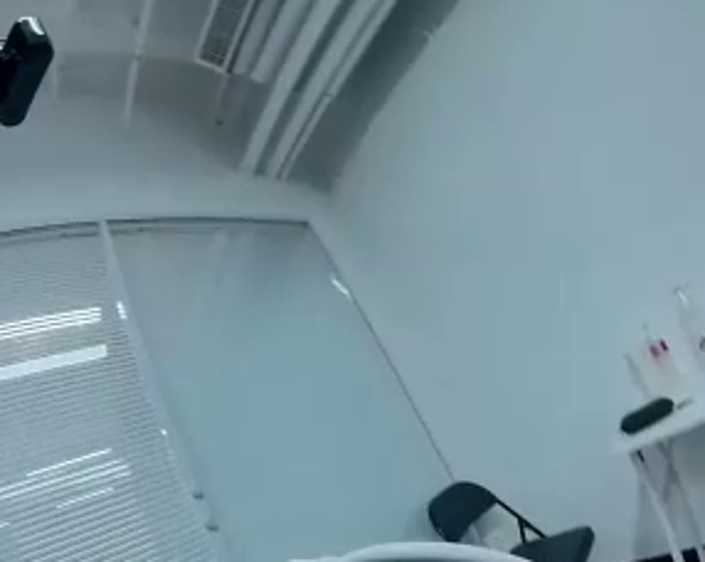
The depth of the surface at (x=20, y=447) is 81.0cm.
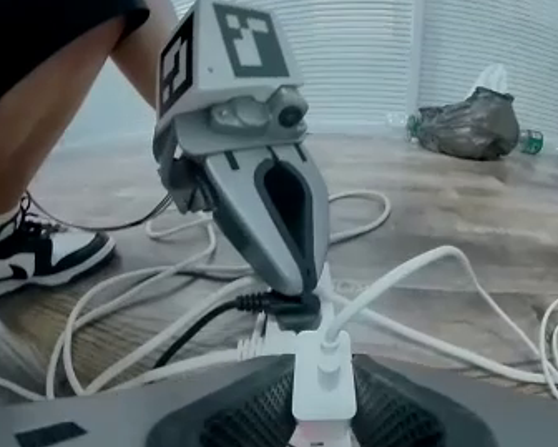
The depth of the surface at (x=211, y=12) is 14.1cm.
